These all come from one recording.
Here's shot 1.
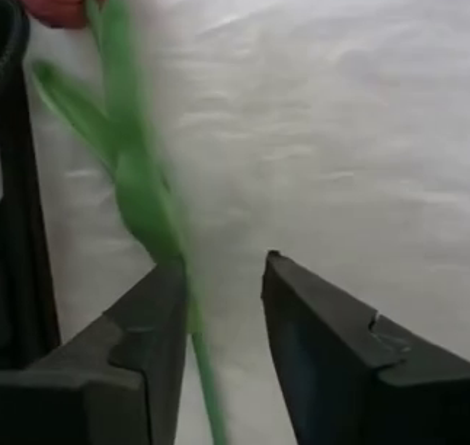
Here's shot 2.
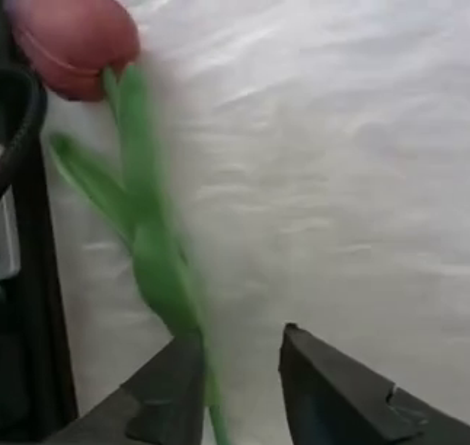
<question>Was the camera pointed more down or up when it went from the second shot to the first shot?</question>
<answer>Down</answer>
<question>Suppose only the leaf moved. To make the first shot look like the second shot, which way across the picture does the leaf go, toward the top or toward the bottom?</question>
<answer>Toward the bottom</answer>
